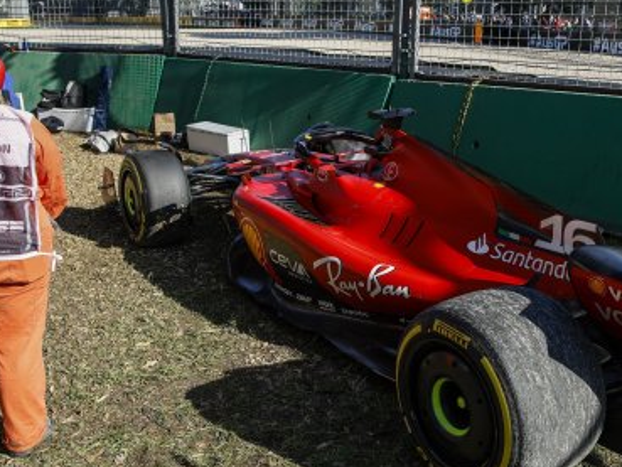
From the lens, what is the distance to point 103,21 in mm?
11063

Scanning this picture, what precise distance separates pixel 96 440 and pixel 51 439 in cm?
20

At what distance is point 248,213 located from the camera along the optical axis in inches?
178

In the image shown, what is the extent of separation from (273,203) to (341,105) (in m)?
3.25

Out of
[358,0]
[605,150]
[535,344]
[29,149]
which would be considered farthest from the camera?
[358,0]

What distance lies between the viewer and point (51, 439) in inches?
133

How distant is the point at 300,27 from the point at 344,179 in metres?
4.88

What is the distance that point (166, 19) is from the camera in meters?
9.63

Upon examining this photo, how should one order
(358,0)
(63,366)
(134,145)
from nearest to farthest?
(63,366) → (358,0) → (134,145)

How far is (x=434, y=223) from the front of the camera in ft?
12.2

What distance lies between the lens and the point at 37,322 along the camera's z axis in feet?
10.8

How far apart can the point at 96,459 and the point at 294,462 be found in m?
0.81

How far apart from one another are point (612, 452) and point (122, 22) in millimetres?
9585

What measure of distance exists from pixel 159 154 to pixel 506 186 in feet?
9.27

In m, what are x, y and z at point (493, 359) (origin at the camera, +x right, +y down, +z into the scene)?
(0.60, 0.42, 2.46)

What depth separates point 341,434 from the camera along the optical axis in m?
3.31

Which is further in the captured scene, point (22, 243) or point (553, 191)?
point (553, 191)

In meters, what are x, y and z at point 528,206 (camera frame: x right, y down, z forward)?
(1.08, -0.13, 3.70)

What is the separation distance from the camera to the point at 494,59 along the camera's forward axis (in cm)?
659

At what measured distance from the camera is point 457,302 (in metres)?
2.72

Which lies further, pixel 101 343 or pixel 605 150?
pixel 605 150

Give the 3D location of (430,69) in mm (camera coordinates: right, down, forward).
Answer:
(1109, -1514, 6966)

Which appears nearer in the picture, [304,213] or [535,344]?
[535,344]
